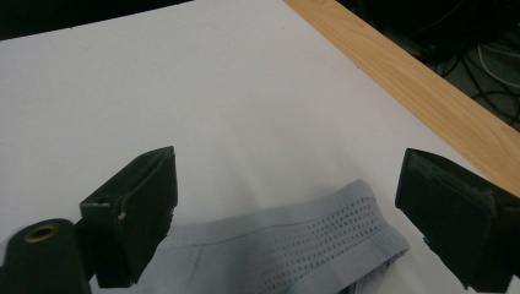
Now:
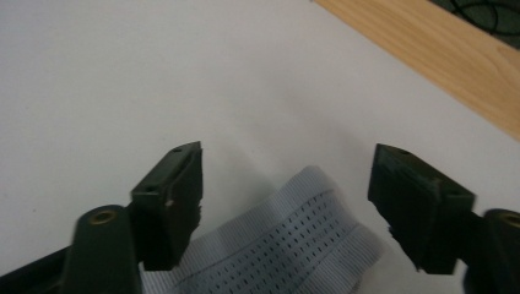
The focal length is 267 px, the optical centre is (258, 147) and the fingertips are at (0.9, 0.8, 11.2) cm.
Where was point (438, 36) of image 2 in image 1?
[454, 109]
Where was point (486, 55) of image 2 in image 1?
[492, 131]
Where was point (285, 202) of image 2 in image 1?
[313, 210]
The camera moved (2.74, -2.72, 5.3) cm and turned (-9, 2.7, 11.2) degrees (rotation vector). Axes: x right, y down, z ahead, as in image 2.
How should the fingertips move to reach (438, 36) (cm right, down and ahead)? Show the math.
In image 1: (454, 109)
Lens distortion: small
Corrected for the turn = (454, 109) rotated by (9, -2.7, -11.2) degrees = (429, 30)
Disparity in x = 429 - 438 = -9 px, too small to triangulate
Depth ~ 21.2 cm
Right of the camera ~ 14.4 cm
Down from the camera ~ -9.0 cm
Offset = (right, down, depth) - fingertips = (14.4, -9.0, 21.2) - (0.9, 0.8, 11.2) = (13.5, -9.8, 10.0) cm
Between the fingers? no
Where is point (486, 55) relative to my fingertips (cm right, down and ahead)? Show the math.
In image 1: (492, 131)
Lens distortion: small
Corrected for the turn = (492, 131) rotated by (9, -2.7, -11.2) degrees = (467, 46)
Disparity in x = 467 - 486 = -19 px
Pixels from centre = 467 - 258 = 209 px
Depth = (focal length * move right - pixels from centre * move ahead) / disparity = (267 * 2.74 - 209 * 5.3) / (-19) = (731.58 - 1107.7) / (-19) = -376.12 / (-19) = 19.8 cm
Right of the camera = (x - centre x) * depth / focal length = (486 - 258) * 19.8 / 267 = 16.9 cm
Down from the camera = (y - centre y) * depth / focal length = (55 - 147) * 19.8 / 267 = -6.8 cm
Offset = (right, down, depth) - fingertips = (16.9, -6.8, 19.8) - (0.9, 0.8, 11.2) = (16.0, -7.6, 8.6) cm
Between the fingers? no
